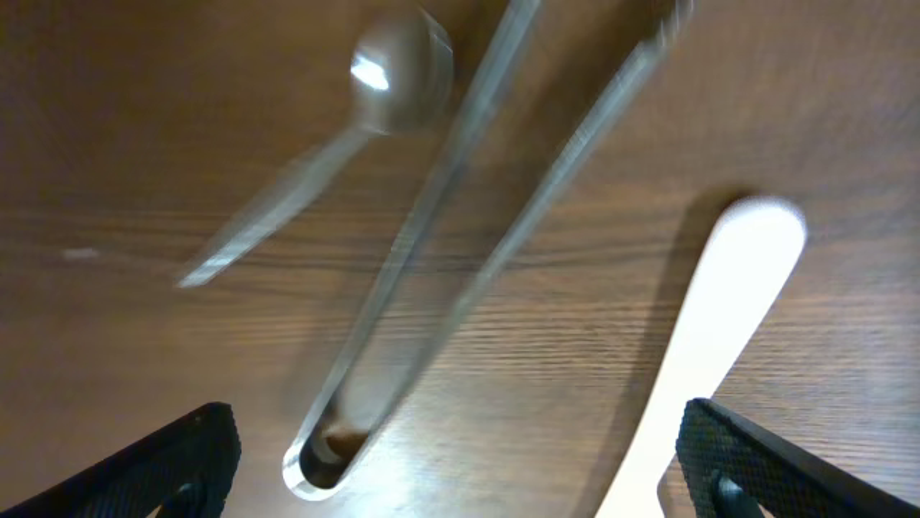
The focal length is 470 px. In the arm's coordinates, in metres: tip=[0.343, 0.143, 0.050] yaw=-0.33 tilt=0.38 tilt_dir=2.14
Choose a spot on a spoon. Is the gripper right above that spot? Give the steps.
Spoon: at (404, 55)
Where the gripper would land: (516, 321)
Gap right in the image ≈ -0.038 m
Gap up in the image ≈ 0.083 m
Image right, in the arm's axes = (cos(yaw), sin(yaw)) = (cos(-0.33), sin(-0.33)) = (0.946, -0.324)
Image up, in the arm's axes = (-sin(yaw), cos(yaw)) = (0.324, 0.946)
Move = gap right * image right + gap up * image up = -0.038 * (0.946, -0.324) + 0.083 * (0.324, 0.946) = (-0.009, 0.091) m
Target = tip + move = (0.343, 0.143) + (-0.009, 0.091) = (0.334, 0.234) m
Length of the move = sqrt((-0.009)^2 + 0.091^2) = 0.091 m
Lined up (within 0.02 m)? 0.091 >= 0.02, so no
